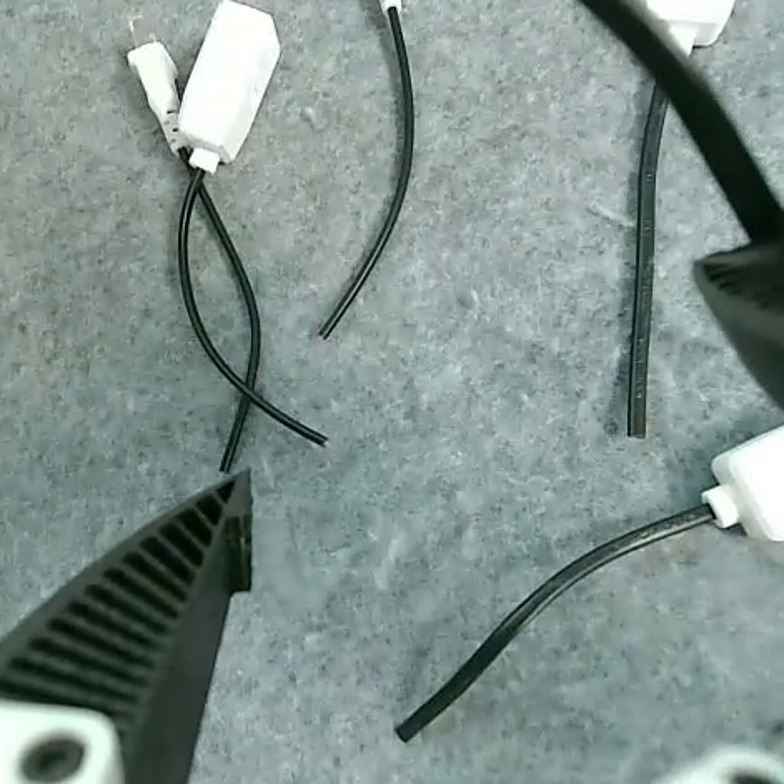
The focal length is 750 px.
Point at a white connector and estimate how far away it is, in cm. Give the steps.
Pixel: (768, 483)
Opposite edges: (745, 443), (777, 540)
Apparent size = sqrt((777 - 745)^2 + (540 - 443)^2) = 102 px
True size: about 2.8 cm
Depth = focal length * true size / apparent size = 750 * 2.8 / 102 = 20.6 cm
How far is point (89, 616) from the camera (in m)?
0.096
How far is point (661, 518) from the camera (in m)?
0.234
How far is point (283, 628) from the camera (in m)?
0.254
